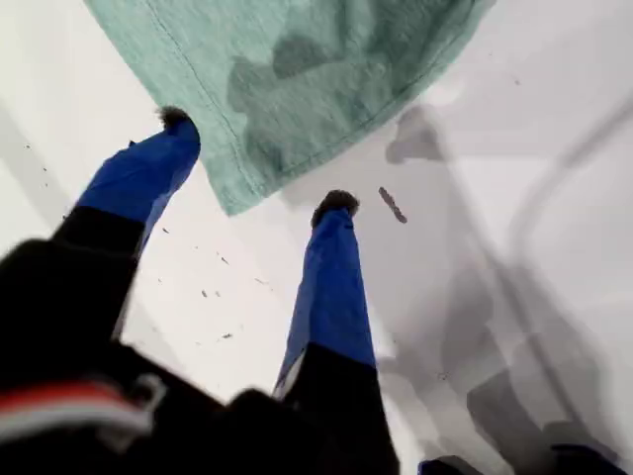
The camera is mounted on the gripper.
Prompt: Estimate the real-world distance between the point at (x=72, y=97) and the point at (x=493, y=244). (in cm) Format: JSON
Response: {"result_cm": 18.5}

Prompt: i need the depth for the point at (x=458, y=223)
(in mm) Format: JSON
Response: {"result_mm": 149}

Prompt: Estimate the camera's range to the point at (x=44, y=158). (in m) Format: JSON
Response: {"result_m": 0.245}

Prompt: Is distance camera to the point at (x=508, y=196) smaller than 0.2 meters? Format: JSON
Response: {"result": true}

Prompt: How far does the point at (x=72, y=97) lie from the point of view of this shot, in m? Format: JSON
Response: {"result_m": 0.215}

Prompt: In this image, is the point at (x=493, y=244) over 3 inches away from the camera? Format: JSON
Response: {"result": true}

